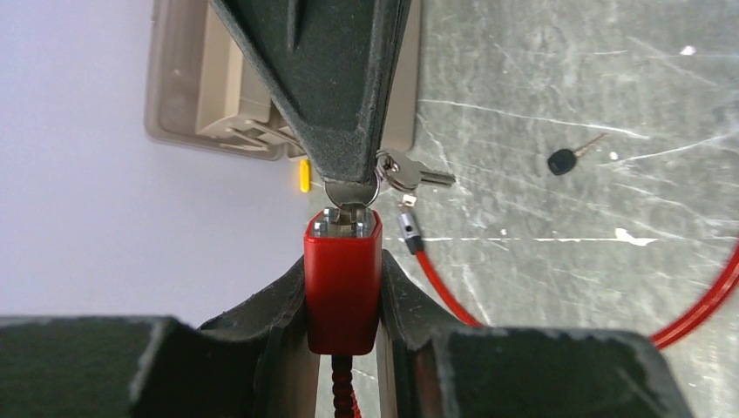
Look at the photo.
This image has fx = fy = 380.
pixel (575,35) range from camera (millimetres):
414
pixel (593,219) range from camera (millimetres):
387
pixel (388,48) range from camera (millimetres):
88
